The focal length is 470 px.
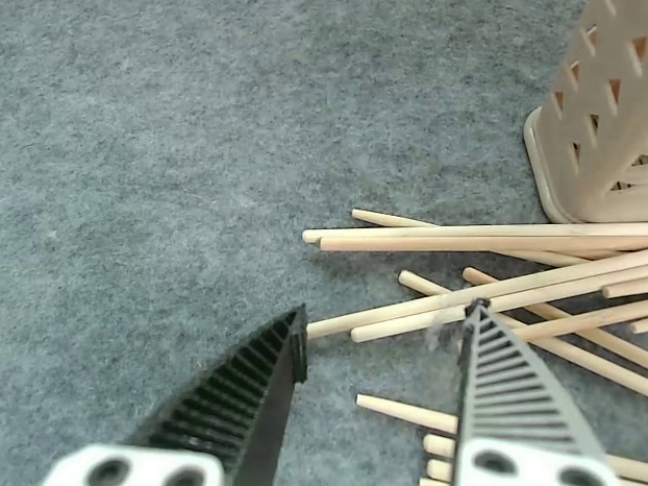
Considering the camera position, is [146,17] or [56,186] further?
[146,17]

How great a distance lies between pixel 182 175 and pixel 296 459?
0.136 m

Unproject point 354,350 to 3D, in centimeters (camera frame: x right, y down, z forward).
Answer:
(1.2, 4.1, 17.9)

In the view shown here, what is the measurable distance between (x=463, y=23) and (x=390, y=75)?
5.4 centimetres

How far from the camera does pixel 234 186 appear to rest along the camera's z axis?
0.719ft

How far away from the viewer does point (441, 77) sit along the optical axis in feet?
0.787

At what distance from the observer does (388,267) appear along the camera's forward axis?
194mm

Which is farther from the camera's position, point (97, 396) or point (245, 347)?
point (97, 396)

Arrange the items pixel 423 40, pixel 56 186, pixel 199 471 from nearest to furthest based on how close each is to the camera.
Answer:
pixel 199 471 < pixel 56 186 < pixel 423 40

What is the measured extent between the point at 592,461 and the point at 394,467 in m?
0.102

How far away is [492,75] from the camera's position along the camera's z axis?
0.780 ft

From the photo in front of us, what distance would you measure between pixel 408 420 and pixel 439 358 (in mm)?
26

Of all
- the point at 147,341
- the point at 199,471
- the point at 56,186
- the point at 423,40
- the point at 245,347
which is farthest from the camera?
the point at 423,40

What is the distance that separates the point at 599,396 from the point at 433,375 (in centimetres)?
5.7

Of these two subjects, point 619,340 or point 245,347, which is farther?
point 619,340

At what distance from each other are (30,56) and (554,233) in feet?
0.962

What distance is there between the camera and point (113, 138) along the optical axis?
239mm

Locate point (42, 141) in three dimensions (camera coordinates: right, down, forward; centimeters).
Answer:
(-14.4, -5.2, 24.2)

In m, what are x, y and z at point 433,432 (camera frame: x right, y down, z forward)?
(0.038, 0.066, 0.164)

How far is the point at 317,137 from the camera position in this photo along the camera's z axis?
228 mm

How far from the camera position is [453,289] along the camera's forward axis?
187mm

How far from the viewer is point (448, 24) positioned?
0.844ft

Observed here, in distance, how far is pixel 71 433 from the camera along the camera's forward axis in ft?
0.571
